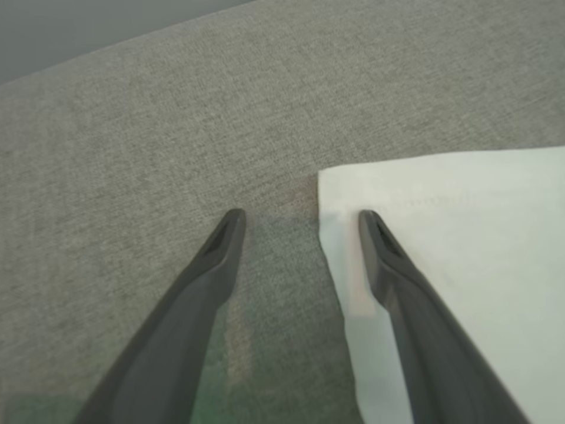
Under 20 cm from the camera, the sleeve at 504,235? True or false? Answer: true
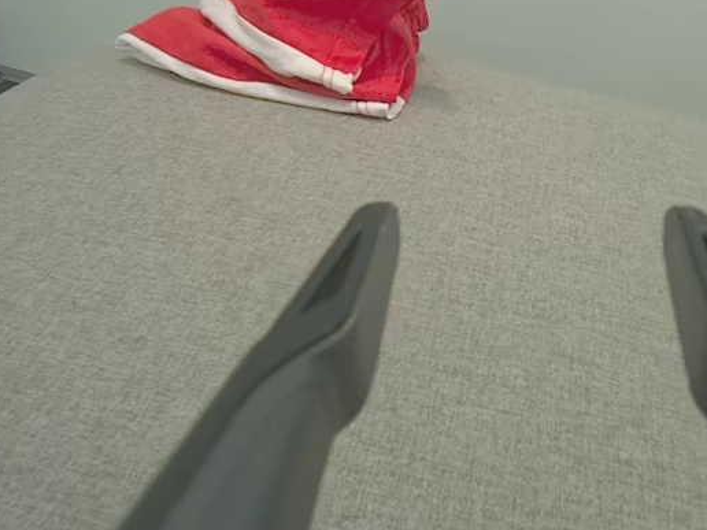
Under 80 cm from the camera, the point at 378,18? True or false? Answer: true
